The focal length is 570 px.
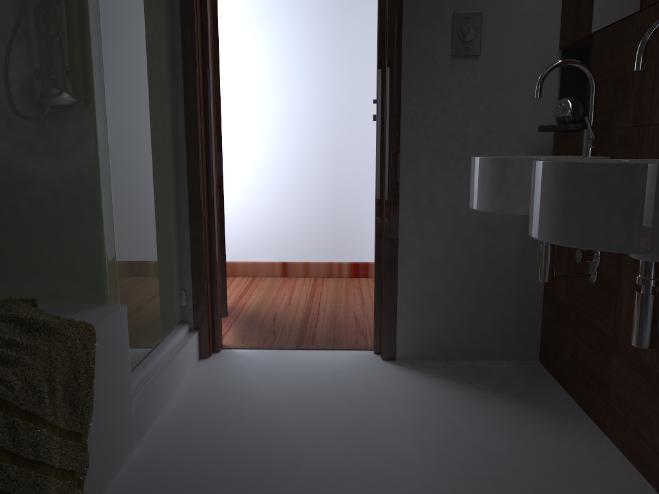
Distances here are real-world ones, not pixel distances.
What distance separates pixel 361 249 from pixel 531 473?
248 centimetres

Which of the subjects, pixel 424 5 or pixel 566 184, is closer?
pixel 566 184

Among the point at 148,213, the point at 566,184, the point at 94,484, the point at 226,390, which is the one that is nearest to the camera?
the point at 566,184

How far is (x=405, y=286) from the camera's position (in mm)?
2387

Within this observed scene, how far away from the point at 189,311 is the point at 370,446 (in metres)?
1.06

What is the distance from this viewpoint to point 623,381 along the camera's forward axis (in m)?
1.68

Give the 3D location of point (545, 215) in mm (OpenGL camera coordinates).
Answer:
(445, 64, -1176)

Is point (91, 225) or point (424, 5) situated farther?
point (424, 5)

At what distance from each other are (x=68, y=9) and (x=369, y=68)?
8.20ft

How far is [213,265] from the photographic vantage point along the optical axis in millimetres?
2475

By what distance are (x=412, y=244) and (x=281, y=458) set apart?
105 cm

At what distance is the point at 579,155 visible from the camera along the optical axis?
1.82 m

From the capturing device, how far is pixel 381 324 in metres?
2.44

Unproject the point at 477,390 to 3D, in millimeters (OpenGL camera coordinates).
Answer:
(556, -537, -2140)

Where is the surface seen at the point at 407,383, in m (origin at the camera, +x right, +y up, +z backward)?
(0.30, -0.53, -2.21)

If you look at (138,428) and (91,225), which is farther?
(138,428)

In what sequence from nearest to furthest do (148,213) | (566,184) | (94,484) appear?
(566,184) < (94,484) < (148,213)

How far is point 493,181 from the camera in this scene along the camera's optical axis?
5.64 feet

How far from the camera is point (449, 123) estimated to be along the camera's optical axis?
89.3 inches

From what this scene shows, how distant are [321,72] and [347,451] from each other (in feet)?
8.95

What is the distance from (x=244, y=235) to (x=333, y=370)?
186cm

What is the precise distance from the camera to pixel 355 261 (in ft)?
13.1

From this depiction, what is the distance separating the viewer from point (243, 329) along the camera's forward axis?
2.86 meters
